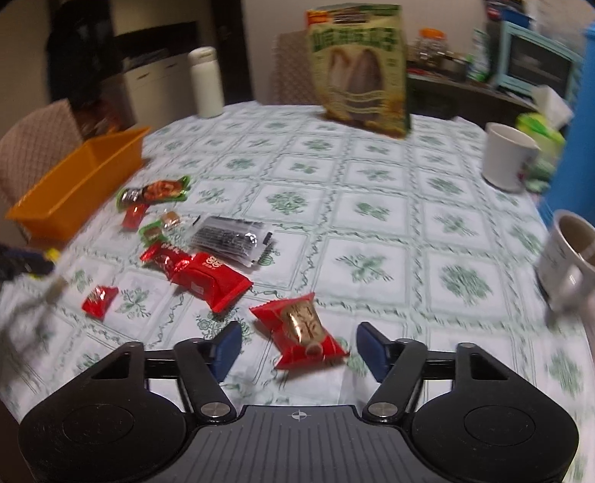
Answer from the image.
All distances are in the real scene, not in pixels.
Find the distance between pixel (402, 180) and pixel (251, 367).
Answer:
About 300mm.
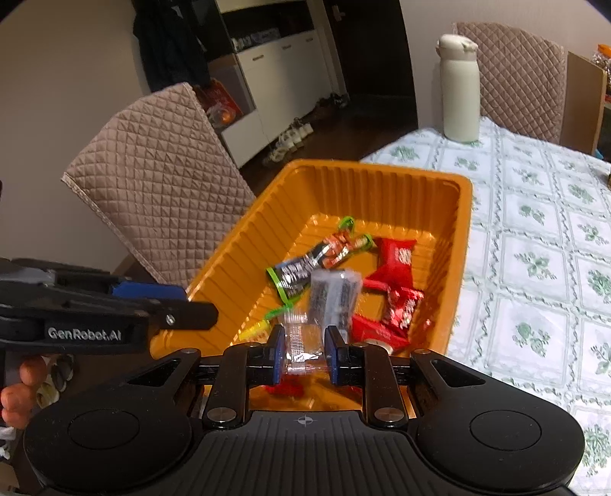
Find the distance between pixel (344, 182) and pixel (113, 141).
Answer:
About 595mm.
